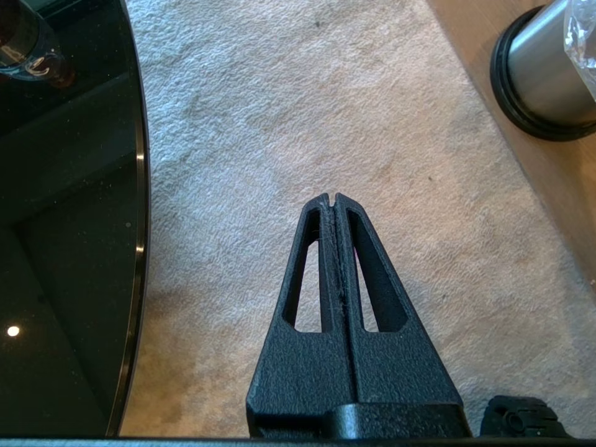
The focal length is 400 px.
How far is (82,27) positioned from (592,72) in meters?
0.48

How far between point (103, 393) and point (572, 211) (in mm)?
734

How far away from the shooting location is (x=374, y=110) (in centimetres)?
67.5

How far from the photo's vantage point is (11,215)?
8.14 inches

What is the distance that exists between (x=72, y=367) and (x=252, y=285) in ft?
1.46

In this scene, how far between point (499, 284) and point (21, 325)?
2.132 feet

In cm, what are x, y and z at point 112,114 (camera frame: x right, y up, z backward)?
(-9.6, 5.6, -21.1)

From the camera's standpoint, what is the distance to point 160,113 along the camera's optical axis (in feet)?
2.19

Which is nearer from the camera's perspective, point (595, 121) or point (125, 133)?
point (125, 133)

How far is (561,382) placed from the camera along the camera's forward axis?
25.33 inches

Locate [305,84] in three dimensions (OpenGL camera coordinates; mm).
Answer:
(12, 228, -676)

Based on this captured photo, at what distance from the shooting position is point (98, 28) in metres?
0.21

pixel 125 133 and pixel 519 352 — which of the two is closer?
pixel 125 133

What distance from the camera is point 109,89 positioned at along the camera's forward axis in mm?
213

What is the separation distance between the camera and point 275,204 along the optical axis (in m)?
0.66

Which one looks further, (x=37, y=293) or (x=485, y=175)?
(x=485, y=175)

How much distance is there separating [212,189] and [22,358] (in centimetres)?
47.0

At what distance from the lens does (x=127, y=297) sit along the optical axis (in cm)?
20.4

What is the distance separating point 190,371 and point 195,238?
0.21 m

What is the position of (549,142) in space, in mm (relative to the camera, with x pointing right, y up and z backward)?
(420, 135, -682)

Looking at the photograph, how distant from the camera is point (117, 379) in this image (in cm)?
20.2
